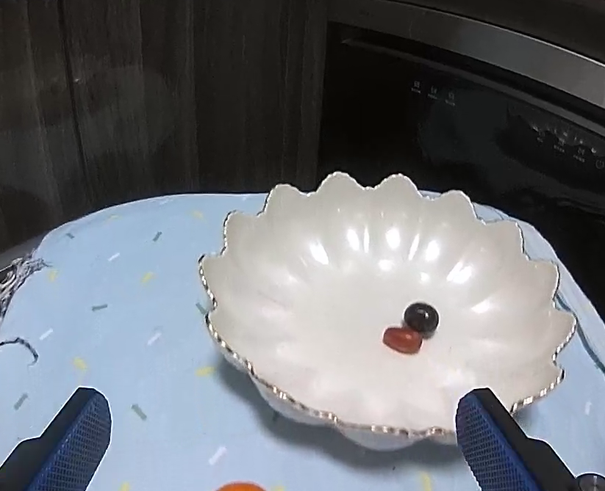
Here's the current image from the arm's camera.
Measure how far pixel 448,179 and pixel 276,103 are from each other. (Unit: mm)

My estimate is 304 millimeters.

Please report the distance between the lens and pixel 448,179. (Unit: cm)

Roughly 63.0 centimeters.

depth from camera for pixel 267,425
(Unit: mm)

Pixel 267,425 sits about 292 millimeters away.

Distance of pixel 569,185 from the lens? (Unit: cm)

Roughly 49.4 centimeters.

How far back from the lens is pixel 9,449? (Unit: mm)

Somewhere near 241 millimeters.

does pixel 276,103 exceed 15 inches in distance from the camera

yep

